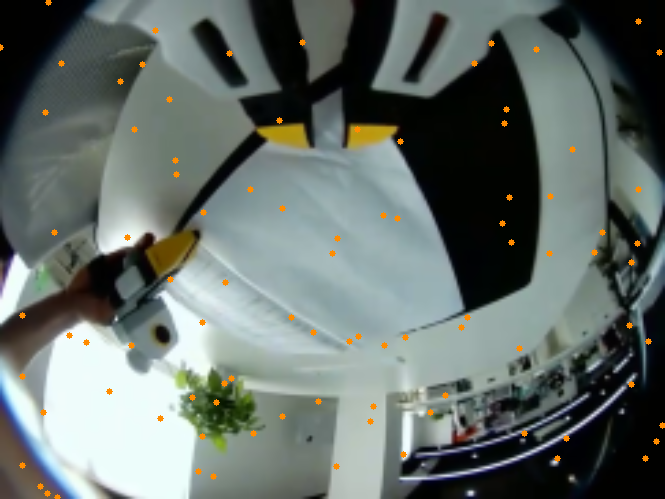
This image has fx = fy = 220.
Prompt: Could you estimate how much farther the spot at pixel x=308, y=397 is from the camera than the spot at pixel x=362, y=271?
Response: 2532 mm.

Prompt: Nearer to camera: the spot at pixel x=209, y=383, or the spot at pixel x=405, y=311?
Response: The spot at pixel x=405, y=311.

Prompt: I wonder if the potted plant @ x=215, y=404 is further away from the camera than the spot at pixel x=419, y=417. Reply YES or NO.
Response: NO.

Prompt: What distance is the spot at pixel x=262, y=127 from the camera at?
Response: 80 mm.

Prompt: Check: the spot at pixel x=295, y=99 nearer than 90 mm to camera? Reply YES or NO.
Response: YES.

